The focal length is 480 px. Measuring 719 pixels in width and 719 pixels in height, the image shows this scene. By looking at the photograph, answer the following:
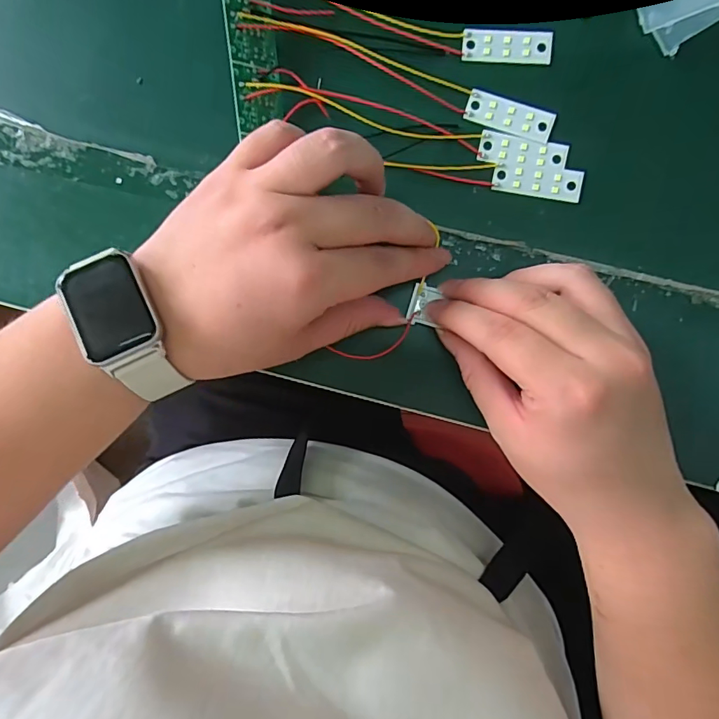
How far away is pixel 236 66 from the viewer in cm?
23.8

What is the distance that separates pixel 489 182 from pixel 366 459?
8.11 inches

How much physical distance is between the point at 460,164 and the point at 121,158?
0.607ft

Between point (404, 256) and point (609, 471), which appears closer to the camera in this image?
point (609, 471)

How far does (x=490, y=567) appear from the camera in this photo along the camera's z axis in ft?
1.008

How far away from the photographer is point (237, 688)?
0.556 ft

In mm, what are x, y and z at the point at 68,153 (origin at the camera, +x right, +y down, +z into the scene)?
(-160, -113, 262)

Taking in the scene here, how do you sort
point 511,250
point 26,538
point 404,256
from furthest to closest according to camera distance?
1. point 26,538
2. point 511,250
3. point 404,256

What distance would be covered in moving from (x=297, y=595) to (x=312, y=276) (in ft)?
0.490

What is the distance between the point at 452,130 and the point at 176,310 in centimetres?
17.0

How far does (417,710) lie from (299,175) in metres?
0.225

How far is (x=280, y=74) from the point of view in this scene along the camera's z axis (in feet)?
0.819

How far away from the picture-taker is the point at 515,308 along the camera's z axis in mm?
213

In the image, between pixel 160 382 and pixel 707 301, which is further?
pixel 707 301

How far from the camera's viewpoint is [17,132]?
263 mm

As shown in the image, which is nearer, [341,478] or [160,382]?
[160,382]

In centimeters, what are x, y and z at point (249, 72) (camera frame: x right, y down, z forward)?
(-5.6, -14.5, 24.1)

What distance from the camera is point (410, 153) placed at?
0.817ft

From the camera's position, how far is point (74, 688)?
0.490 feet

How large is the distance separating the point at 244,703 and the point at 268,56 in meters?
0.289

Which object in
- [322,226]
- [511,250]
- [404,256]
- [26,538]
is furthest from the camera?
[26,538]

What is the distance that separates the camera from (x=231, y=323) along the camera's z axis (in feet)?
0.644

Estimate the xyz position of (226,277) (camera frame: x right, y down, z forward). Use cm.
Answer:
(-5.3, -3.3, 19.2)
